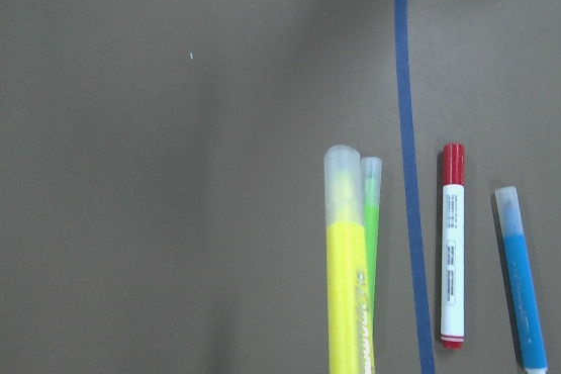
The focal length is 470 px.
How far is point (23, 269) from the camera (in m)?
0.317
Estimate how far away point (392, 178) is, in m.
0.352
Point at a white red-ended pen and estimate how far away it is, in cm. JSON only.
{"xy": [452, 290], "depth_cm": 32.8}
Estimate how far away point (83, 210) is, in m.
0.327
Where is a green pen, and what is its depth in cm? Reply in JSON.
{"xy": [371, 164], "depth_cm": 34.0}
